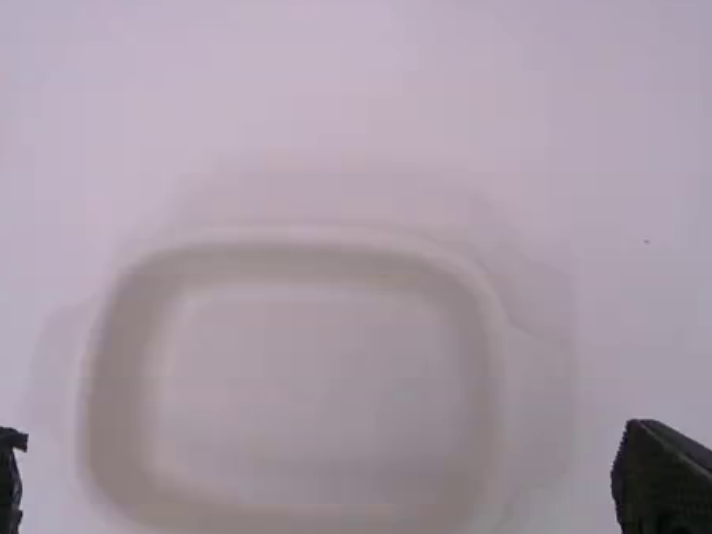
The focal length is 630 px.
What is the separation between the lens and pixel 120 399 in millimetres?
296

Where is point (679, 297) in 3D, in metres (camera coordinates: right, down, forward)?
(0.151, 0.014, 0.302)

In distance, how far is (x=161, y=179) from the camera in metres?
0.347

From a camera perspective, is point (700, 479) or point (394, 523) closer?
point (700, 479)

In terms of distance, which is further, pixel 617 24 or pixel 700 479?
pixel 617 24

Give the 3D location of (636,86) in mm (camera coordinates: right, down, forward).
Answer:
(147, -95, 331)

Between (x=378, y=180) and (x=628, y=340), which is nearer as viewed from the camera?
(x=628, y=340)

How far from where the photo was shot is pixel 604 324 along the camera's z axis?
0.992 feet

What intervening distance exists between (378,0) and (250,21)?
0.254 feet

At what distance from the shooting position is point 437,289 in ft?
0.962

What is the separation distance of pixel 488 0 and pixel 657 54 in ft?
0.312

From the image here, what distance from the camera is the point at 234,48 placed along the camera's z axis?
1.193ft

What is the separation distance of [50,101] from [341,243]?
21.8cm

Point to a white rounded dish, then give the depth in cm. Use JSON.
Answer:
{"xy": [284, 247], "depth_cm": 29.4}

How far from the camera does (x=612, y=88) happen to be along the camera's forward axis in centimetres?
33.2

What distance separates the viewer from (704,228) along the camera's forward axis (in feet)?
1.013

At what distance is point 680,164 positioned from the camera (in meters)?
0.318

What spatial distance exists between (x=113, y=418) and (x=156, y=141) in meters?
0.157
